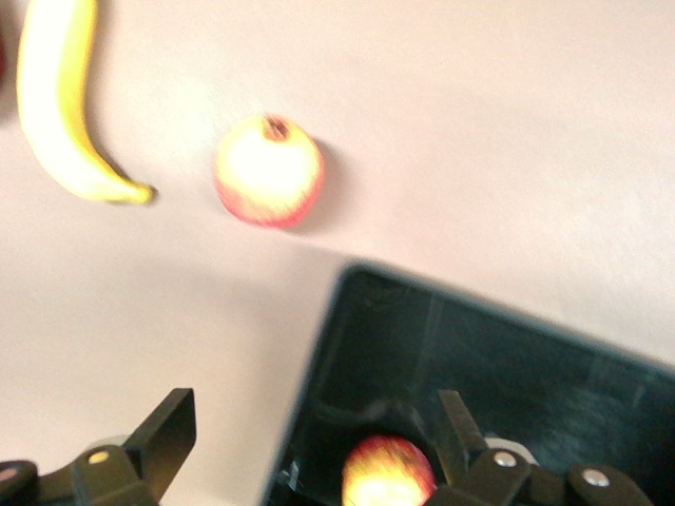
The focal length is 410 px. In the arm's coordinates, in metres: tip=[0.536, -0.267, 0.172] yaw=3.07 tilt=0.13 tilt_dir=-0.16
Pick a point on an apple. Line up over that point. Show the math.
Apple: pixel (270, 163)
Where the gripper would land: (357, 316)
Gap right in the picture ≈ -0.046 m
Gap up in the picture ≈ 0.116 m
Picture right, in the arm's axes = (cos(yaw), sin(yaw)) = (cos(3.07), sin(3.07)) = (-0.997, 0.072)
Picture up, in the arm's axes = (-sin(yaw), cos(yaw)) = (-0.072, -0.997)
Move = gap right × picture right + gap up × picture up = -0.046 × (-0.997, 0.072) + 0.116 × (-0.072, -0.997) = (0.038, -0.119) m
Goal = tip + move = (0.536, -0.267) + (0.038, -0.119) = (0.574, -0.386) m
Length of the move = √(0.038² + (-0.119)²) = 0.125 m
Lined up before moving (within 0.02 m)? 0.125 ≥ 0.02, so no
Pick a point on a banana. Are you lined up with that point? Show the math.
Banana: pixel (57, 36)
Where the gripper would land: (357, 316)
Gap right in the picture ≈ -0.233 m
Gap up in the picture ≈ 0.233 m
Picture right, in the arm's axes = (cos(yaw), sin(yaw)) = (cos(3.07), sin(3.07)) = (-0.997, 0.072)
Picture up, in the arm's axes = (-sin(yaw), cos(yaw)) = (-0.072, -0.997)
Move = gap right × picture right + gap up × picture up = -0.233 × (-0.997, 0.072) + 0.233 × (-0.072, -0.997) = (0.216, -0.249) m
Goal = tip + move = (0.536, -0.267) + (0.216, -0.249) = (0.752, -0.516) m
Length of the move = √(0.216² + (-0.249)²) = 0.330 m
Lined up (within 0.02 m)? 0.330 ≥ 0.02, so no
